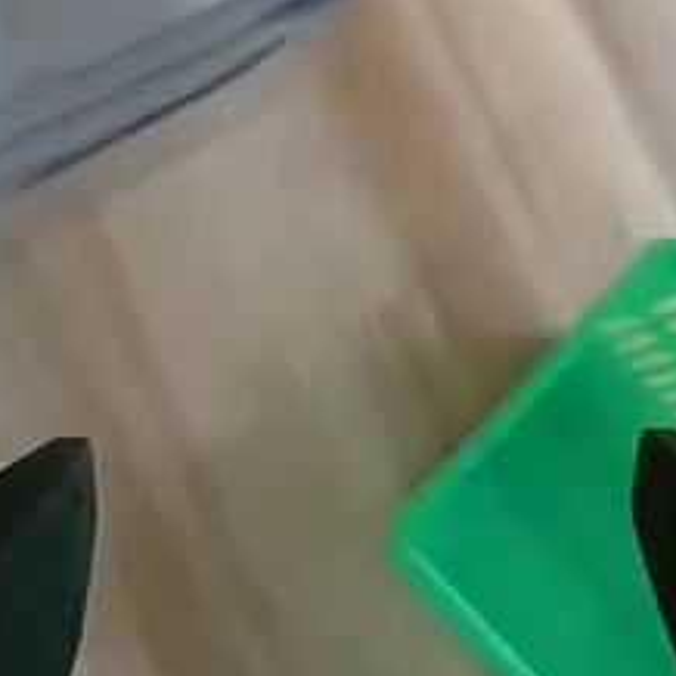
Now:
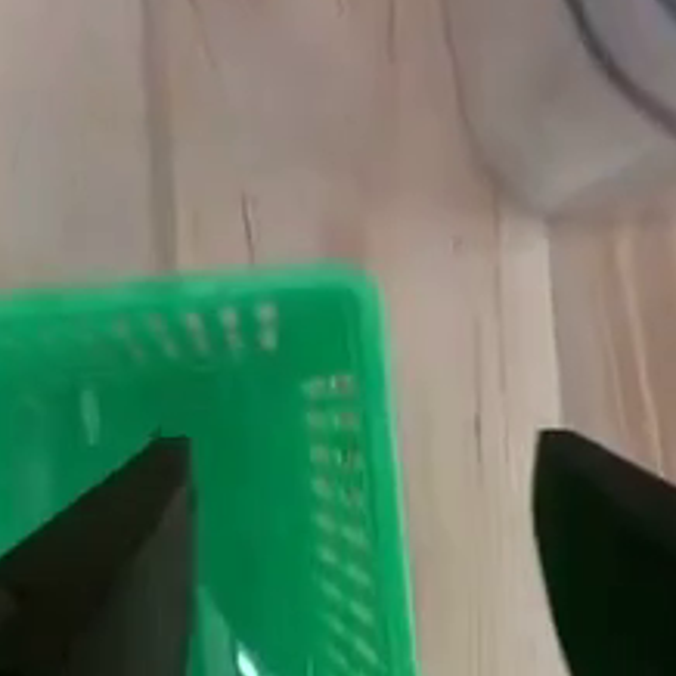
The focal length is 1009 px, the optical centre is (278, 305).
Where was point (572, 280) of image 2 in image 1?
out of view
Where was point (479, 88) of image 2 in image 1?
out of view
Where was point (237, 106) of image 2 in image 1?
out of view
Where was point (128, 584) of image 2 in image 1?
on the gripper
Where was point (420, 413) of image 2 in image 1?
out of view
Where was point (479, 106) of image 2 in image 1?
out of view
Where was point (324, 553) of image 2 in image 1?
out of view
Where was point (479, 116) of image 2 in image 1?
out of view
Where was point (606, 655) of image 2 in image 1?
on the gripper
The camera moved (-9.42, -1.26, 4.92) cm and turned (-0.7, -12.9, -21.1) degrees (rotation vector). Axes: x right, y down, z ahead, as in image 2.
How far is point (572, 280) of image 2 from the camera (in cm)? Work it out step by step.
Same point in image 1: out of view, so can't triangulate
Estimated depth ≈ 24.2 cm
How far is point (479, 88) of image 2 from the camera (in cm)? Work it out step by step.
Same point in image 1: out of view, so can't triangulate
Estimated depth ≈ 24.7 cm
